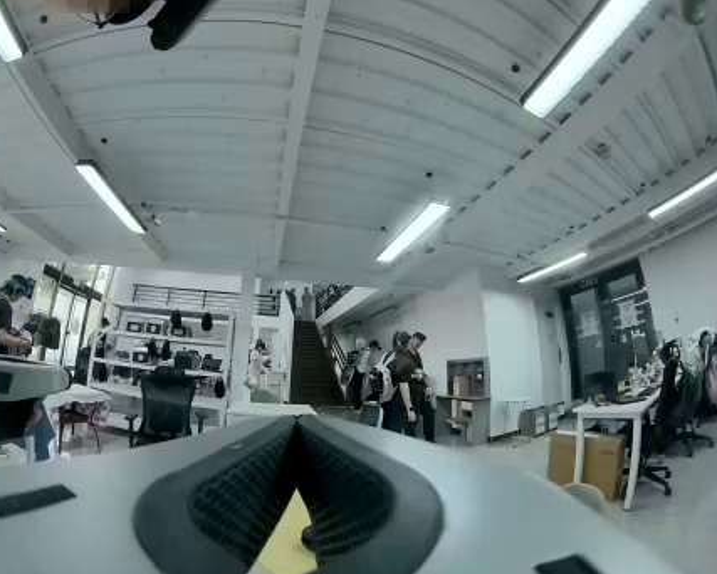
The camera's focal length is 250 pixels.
Query: Depth of the surface at x=177, y=294 from the viewer?
Result: 3.8 meters
Query: Looking at this photo, is the surface at x=392, y=143 or the surface at x=395, y=219 farther from where the picture was taken?
Result: the surface at x=395, y=219
Query: Does the camera see the surface at x=141, y=267 at a greater distance than the surface at x=84, y=155?
Result: yep
Query: The surface at x=449, y=213: more than 8 meters from the lens or not?
Result: nope
Query: If I'm looking through this camera, how far away is the surface at x=445, y=108?
Result: 1.8 meters
Query: How far is the surface at x=84, y=155 located from the surface at x=141, y=267?
Result: 2.5 meters
